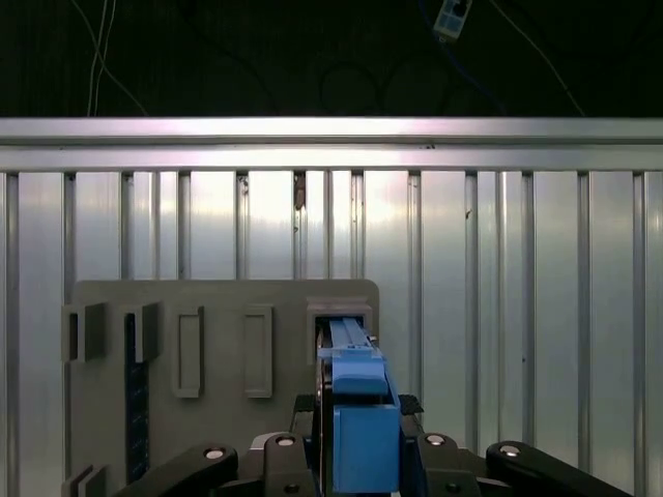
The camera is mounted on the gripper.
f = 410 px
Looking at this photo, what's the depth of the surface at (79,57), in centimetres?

Approx. 112.6 centimetres

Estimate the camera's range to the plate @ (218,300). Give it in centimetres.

Approx. 27.4 centimetres

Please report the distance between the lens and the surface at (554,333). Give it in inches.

Approx. 11.3 inches

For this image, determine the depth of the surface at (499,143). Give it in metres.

Approx. 0.289 metres

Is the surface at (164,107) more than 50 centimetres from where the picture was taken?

Yes

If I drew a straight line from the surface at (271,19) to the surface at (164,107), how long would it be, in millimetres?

Approx. 383 millimetres

